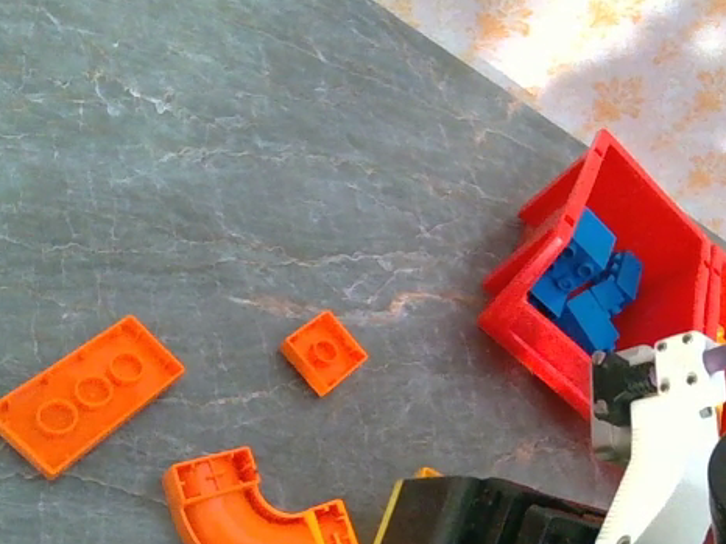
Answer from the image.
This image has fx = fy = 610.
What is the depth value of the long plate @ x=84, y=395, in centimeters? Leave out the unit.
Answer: 23.0
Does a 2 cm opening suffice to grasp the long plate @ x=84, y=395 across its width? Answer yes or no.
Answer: No.
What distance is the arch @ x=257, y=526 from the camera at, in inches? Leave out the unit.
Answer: 9.7
